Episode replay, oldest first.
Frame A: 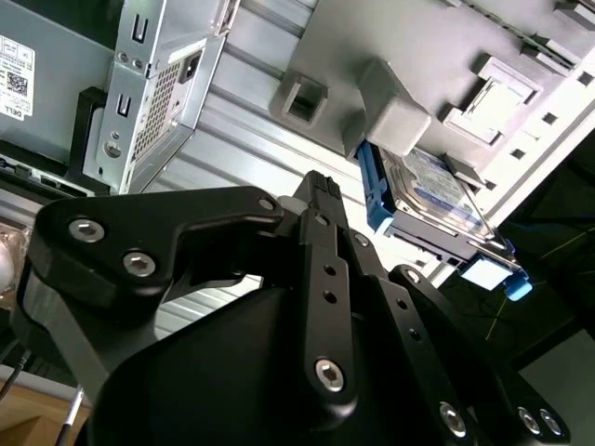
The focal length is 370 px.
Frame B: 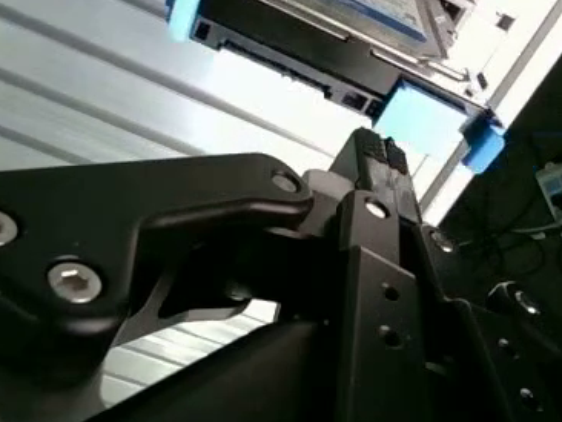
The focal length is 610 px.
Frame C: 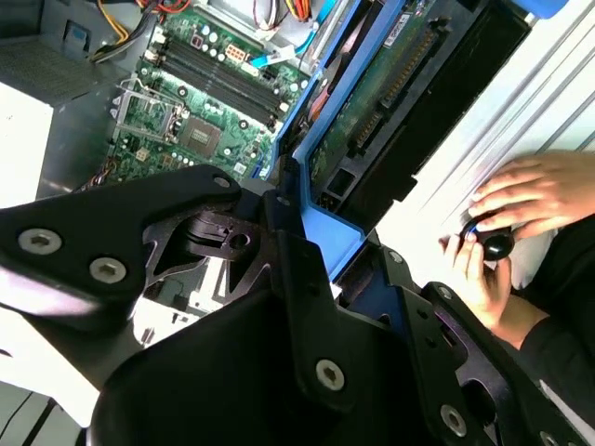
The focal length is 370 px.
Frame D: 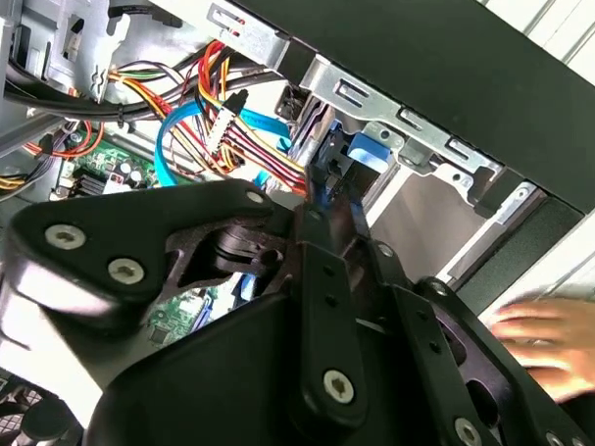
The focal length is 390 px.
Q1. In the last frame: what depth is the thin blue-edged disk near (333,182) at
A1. 156 millimetres

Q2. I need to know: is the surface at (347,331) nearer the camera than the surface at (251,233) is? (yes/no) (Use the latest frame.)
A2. Yes

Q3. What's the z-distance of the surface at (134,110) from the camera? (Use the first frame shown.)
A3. 183 millimetres

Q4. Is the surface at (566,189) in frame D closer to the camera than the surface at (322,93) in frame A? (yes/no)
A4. Yes

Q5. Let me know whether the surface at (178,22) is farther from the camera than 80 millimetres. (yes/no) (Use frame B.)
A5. Yes

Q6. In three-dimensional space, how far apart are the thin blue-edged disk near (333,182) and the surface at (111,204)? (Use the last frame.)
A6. 92 millimetres

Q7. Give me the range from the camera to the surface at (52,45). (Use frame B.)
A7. 370 millimetres

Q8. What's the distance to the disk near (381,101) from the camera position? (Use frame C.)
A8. 120 millimetres

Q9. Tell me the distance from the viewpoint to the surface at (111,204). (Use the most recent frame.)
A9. 82 millimetres

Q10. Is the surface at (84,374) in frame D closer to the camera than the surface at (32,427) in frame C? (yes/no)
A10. Yes

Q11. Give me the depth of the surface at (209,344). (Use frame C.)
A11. 68 millimetres

